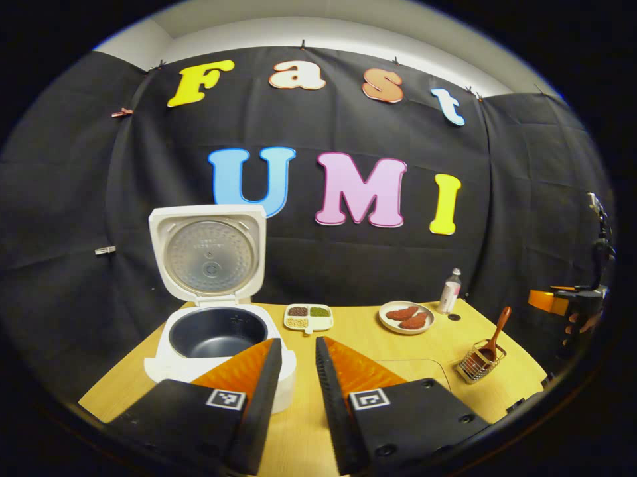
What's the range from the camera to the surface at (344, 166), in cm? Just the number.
74.2
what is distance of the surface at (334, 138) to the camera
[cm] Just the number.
72.6
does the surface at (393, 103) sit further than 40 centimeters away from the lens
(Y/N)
Y.
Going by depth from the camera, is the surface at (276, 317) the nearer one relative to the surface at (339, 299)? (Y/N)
Y.
